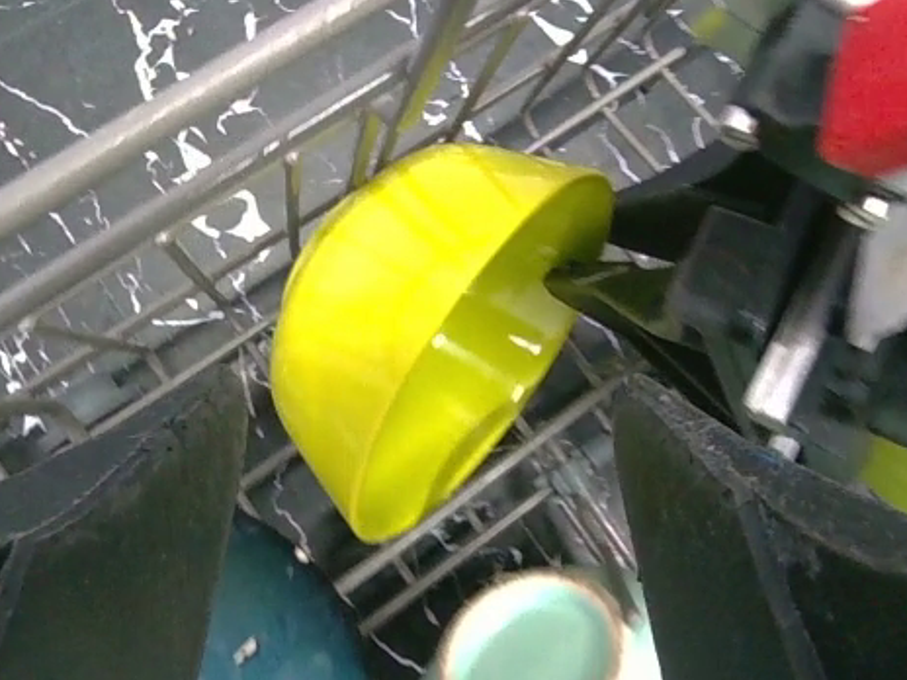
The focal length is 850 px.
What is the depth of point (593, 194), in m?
0.231
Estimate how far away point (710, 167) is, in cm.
20.0
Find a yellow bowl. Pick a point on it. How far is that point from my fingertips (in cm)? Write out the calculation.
Where the fingertips would meet: pixel (426, 386), depth ≈ 14.9 cm
Yellow bowl: pixel (423, 325), depth ≈ 19.2 cm
Forward = object depth - fingertip depth = 19.2 - 14.9 = 4.3 cm
Right of the fingertips ≈ -0.1 cm
Down from the fingertips ≈ -0.9 cm
Distance = √(forward² + right² + down²) = √(4.3² + (-0.1)² + (-0.9)²) = 4.4 cm
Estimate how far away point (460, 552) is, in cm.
29.4
